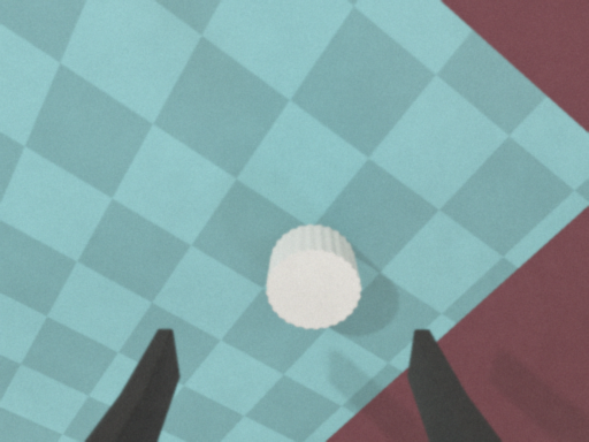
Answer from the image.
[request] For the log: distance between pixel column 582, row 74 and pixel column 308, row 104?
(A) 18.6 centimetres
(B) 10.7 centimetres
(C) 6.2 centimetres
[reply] (B)
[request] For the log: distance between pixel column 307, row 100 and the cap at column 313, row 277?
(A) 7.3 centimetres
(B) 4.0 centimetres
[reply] (A)
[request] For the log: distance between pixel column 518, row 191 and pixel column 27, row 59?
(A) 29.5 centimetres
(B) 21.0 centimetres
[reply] (B)
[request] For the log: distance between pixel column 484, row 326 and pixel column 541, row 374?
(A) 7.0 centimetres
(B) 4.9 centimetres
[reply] (B)
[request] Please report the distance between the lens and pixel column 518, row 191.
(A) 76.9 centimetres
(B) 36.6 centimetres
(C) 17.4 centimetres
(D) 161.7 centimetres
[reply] (C)
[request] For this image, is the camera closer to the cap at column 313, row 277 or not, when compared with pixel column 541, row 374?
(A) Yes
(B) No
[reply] (A)
